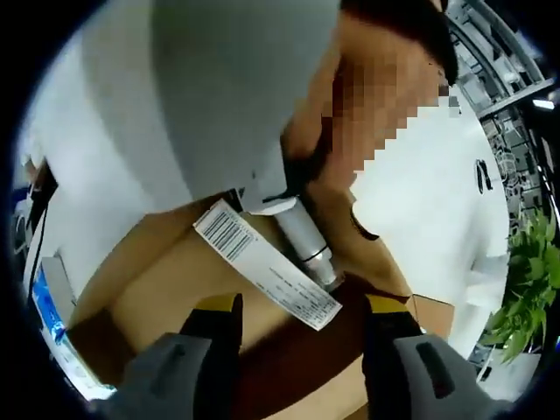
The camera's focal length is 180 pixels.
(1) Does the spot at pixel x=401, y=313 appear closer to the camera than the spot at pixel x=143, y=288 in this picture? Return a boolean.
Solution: true
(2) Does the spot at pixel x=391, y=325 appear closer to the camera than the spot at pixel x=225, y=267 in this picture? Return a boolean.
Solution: true
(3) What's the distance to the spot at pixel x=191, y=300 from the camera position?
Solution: Looks like 0.168 m.
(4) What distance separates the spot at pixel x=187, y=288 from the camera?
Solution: About 0.169 m.
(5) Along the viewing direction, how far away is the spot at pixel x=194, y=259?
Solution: That's 0.177 m.
